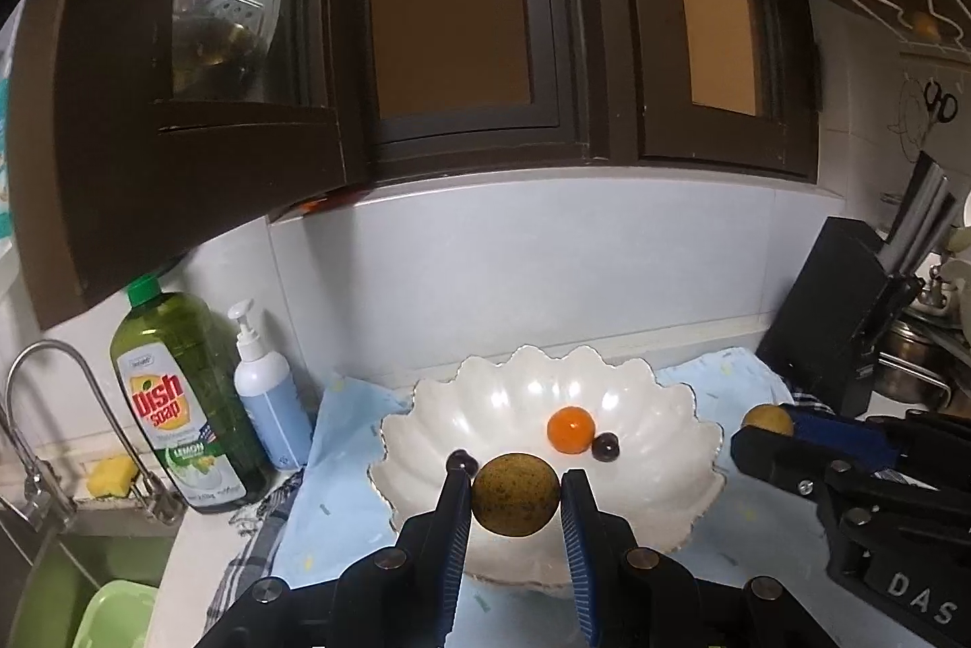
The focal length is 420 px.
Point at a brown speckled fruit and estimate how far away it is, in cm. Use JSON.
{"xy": [515, 494], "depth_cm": 11.3}
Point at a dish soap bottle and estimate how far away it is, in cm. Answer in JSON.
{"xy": [184, 403], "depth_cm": 27.9}
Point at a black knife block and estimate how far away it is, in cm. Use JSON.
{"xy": [851, 315], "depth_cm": 33.8}
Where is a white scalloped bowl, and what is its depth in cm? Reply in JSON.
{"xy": [682, 450], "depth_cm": 33.6}
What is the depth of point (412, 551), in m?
0.08
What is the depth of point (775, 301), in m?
0.52
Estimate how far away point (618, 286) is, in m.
0.45
